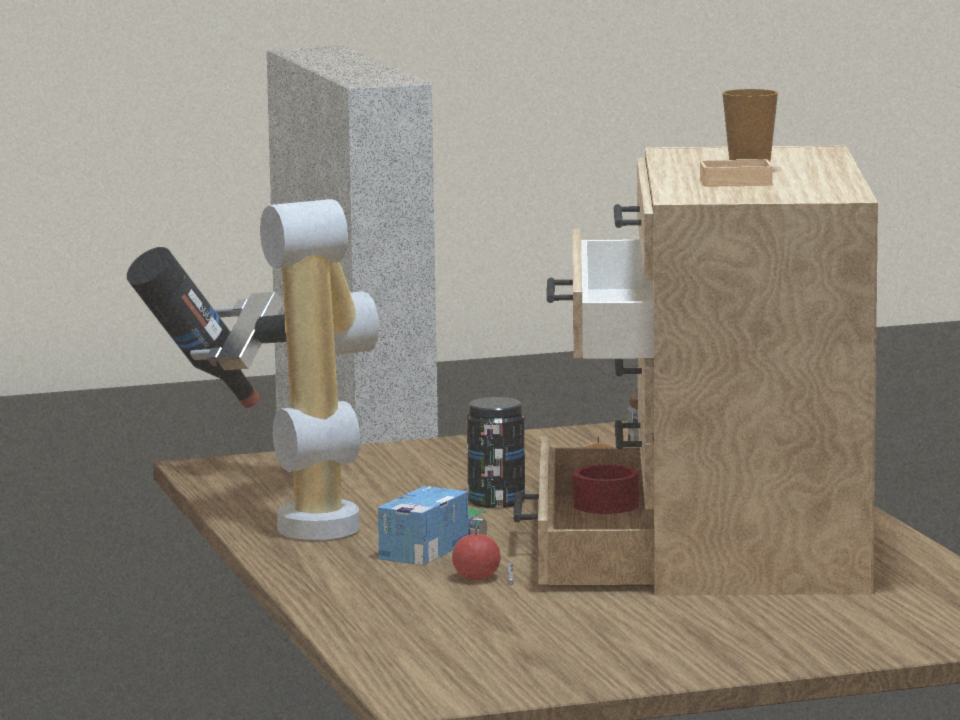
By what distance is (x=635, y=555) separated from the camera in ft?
13.82

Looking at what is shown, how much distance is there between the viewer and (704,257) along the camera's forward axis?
4.11 m

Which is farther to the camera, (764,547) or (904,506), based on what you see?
(904,506)

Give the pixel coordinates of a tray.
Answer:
(736,173)

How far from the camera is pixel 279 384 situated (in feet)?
25.26

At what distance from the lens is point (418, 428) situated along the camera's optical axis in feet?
23.19

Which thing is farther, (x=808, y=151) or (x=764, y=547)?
(x=808, y=151)

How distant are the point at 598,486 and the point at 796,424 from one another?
47.4cm

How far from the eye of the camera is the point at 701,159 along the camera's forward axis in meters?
4.46

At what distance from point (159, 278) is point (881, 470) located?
3482mm

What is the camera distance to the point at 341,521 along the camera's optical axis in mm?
4486

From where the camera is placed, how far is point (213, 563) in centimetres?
715.2

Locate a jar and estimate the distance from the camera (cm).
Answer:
(495, 451), 462.2 cm

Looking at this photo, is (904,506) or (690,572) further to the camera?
(904,506)

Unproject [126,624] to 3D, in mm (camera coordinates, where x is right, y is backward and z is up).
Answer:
(-732, -6710, -548)

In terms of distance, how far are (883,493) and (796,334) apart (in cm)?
359.6

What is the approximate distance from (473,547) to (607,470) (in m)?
0.43

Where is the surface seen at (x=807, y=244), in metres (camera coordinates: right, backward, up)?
(0.415, -4.103, 0.146)

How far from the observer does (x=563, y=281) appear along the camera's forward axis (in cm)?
442.0
